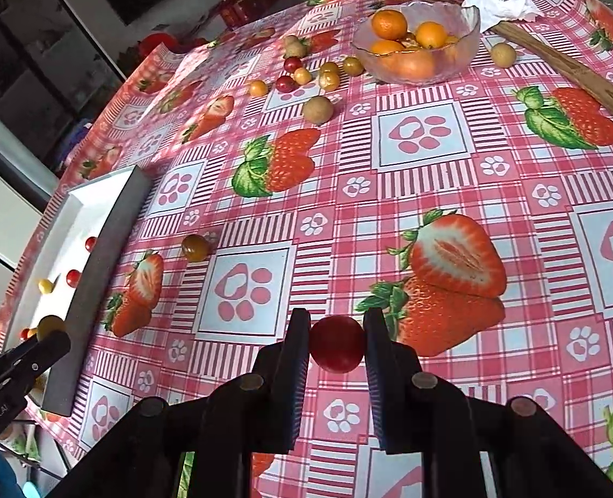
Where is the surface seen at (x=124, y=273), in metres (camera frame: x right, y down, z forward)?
(-0.184, 0.026, 0.297)

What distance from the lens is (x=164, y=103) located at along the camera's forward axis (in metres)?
0.53

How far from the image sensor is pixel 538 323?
133 mm

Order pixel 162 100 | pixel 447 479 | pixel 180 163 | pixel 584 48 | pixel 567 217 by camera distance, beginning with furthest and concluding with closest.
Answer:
pixel 162 100 > pixel 180 163 > pixel 584 48 > pixel 567 217 > pixel 447 479

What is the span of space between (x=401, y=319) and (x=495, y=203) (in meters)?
0.09

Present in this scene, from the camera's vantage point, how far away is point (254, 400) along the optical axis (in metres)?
0.07

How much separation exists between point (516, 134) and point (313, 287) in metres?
0.18

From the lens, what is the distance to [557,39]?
220 mm

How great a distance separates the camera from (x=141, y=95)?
1.920 ft

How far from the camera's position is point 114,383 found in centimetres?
23.1

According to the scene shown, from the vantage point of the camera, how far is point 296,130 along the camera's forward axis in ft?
0.97

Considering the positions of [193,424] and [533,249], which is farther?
[533,249]

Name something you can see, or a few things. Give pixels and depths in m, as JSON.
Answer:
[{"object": "red cherry tomato", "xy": [338, 343], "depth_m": 0.111}, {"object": "wooden stick", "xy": [569, 71], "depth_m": 0.186}, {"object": "crumpled tissue", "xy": [502, 4], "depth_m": 0.240}]

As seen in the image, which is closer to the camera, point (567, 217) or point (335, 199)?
point (567, 217)

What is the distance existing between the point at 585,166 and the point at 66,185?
2.186 feet

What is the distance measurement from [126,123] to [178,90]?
123mm

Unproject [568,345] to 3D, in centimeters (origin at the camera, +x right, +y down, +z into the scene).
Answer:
(12.7, 4.9, 12.0)

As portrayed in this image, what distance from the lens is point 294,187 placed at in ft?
0.84
